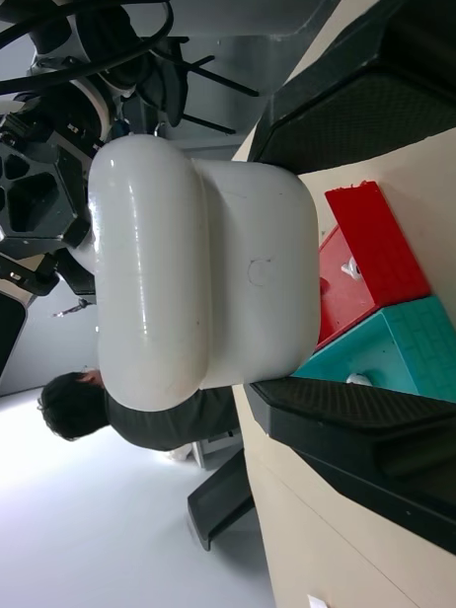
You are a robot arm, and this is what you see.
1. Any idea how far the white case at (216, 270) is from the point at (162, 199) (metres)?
0.018 meters
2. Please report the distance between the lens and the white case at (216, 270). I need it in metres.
0.082 meters
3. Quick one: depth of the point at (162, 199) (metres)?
0.072 meters
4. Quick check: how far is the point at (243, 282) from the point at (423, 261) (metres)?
0.201 meters
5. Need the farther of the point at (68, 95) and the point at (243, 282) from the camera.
the point at (68, 95)
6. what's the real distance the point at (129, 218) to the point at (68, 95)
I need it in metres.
0.195 meters
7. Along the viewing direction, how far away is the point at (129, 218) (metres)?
0.073 meters
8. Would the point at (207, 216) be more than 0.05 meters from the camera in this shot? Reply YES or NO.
YES
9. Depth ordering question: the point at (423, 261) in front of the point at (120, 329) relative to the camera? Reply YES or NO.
NO
